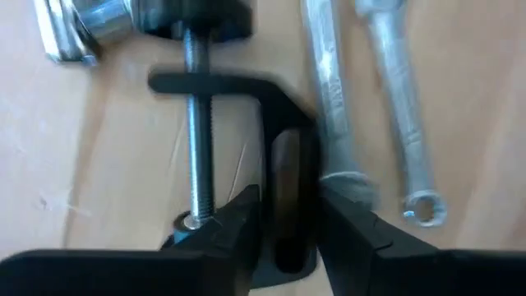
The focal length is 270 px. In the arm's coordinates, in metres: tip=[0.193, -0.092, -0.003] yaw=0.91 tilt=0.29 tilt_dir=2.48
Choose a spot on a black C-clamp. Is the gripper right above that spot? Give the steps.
Black C-clamp: pixel (214, 82)
Where the gripper would land: (289, 196)
Offset right in the image: about -0.026 m
Offset up in the image: about 0.041 m
Image right, in the arm's axes = (cos(yaw), sin(yaw)) = (cos(0.91), sin(0.91)) = (0.614, 0.790)
Image up, in the arm's axes = (-sin(yaw), cos(yaw)) = (-0.790, 0.614)
Move = offset right * image right + offset up * image up = -0.026 * (0.614, 0.790) + 0.041 * (-0.790, 0.614) = (-0.048, 0.005) m
Target = tip + move = (0.193, -0.092) + (-0.048, 0.005) = (0.145, -0.087) m
Length of the move = sqrt((-0.048)^2 + 0.005^2) = 0.048 m
Lined up (within 0.02 m)? 0.048 >= 0.02, so no
